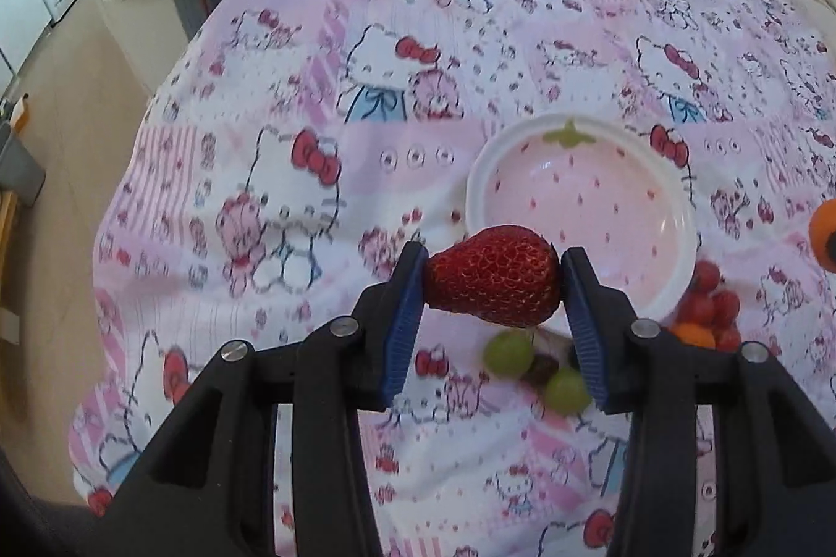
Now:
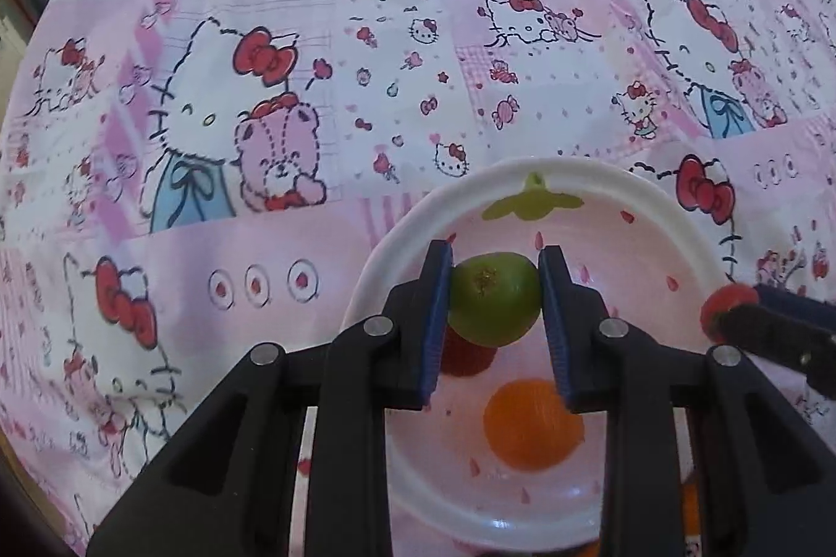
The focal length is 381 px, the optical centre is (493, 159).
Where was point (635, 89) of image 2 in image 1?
[626, 91]
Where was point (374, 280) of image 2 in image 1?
[485, 159]
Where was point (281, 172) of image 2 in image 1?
[439, 101]
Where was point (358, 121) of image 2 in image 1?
[477, 88]
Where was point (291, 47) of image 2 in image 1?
[434, 49]
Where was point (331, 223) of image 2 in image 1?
[463, 129]
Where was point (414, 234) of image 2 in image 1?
[506, 140]
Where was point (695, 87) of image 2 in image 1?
[665, 95]
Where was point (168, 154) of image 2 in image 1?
[359, 85]
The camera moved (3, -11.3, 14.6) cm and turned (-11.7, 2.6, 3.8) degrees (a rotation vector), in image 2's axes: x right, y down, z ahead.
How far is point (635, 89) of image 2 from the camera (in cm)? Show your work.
In image 1: (626, 91)
Lens distortion: too large to triangulate
Depth ≈ 21.8 cm
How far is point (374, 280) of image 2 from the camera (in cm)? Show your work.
In image 1: (485, 159)
Lens distortion: too large to triangulate
Depth ≈ 14.5 cm
